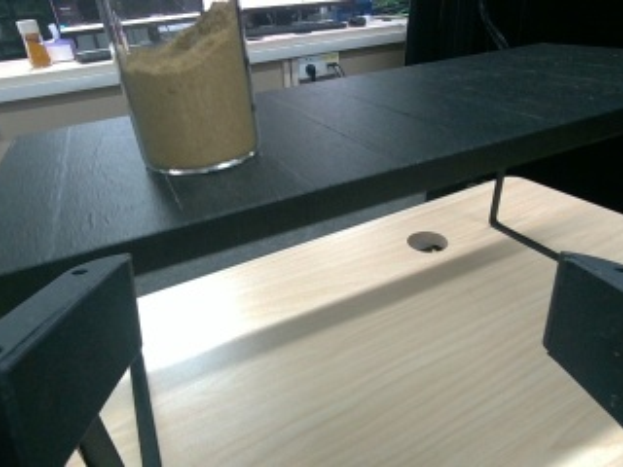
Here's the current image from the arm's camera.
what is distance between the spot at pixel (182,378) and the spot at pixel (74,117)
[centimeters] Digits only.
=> 146.4
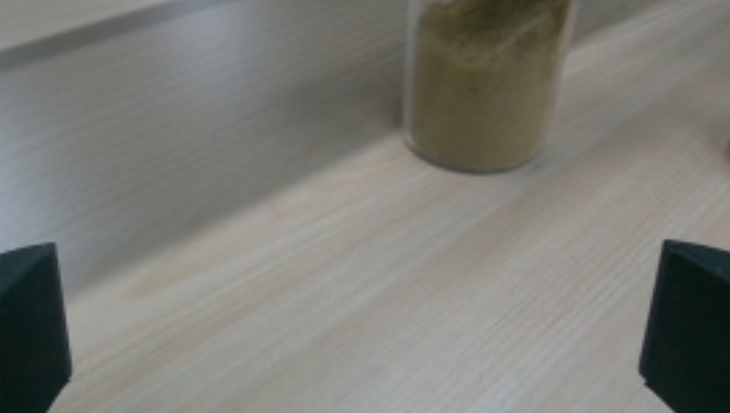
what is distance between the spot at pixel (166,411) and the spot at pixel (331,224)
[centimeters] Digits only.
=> 11.1
